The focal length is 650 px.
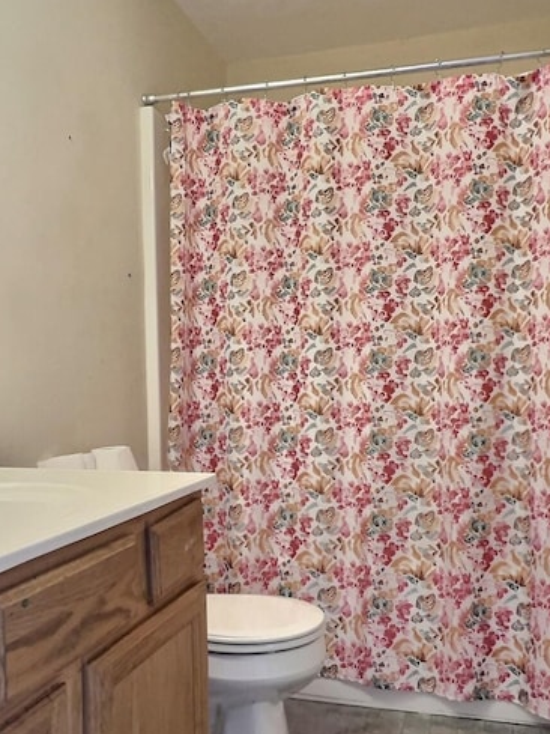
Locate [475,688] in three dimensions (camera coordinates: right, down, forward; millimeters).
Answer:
(607, 972, 1916)

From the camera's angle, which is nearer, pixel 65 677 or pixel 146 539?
pixel 65 677

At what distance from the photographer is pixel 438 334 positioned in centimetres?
197

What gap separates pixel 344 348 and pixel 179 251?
644 millimetres

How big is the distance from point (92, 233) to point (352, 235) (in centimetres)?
79

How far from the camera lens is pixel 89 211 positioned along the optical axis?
6.23 ft

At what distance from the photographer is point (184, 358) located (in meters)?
2.19

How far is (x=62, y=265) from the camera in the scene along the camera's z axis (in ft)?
5.77

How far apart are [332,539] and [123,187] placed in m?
1.31

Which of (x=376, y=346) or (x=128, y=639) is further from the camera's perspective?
(x=376, y=346)

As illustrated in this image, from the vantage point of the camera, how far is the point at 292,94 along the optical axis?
8.95 ft

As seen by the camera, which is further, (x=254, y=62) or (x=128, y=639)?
(x=254, y=62)

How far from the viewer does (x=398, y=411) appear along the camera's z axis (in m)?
2.01

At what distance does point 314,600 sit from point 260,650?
0.59m

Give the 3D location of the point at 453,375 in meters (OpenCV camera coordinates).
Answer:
(0.54, 0.03, 1.95)

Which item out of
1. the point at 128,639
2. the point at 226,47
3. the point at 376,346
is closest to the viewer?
the point at 128,639

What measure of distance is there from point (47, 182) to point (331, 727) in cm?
175

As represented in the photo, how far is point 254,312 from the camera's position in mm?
2142

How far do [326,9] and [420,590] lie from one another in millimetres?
2106

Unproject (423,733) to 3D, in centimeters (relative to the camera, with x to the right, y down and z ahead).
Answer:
(44, 109, 188)

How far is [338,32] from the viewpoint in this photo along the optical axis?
105 inches

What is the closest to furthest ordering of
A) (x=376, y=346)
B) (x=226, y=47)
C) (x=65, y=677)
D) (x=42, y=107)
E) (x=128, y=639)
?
1. (x=65, y=677)
2. (x=128, y=639)
3. (x=42, y=107)
4. (x=376, y=346)
5. (x=226, y=47)

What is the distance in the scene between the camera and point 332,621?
6.71ft
